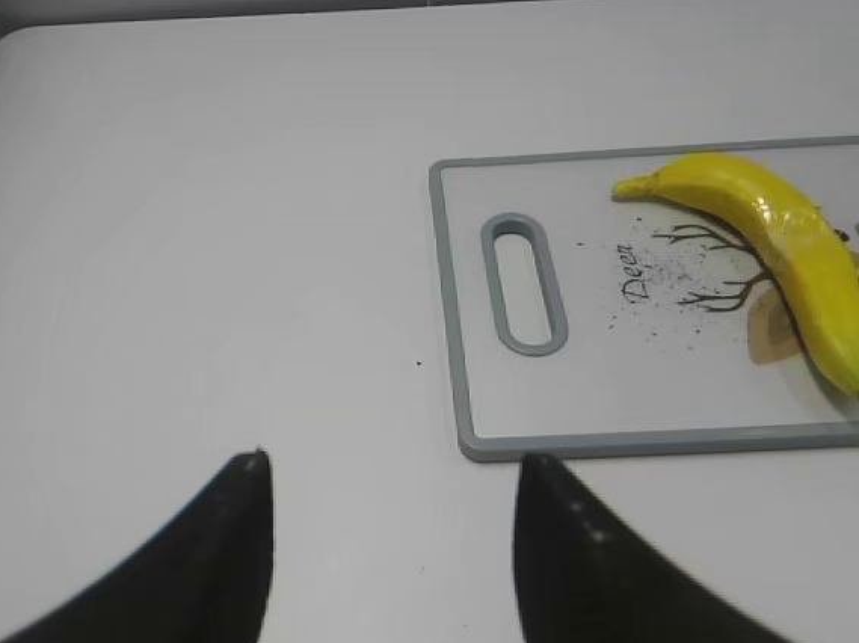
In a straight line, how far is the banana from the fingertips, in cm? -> 36.5 cm
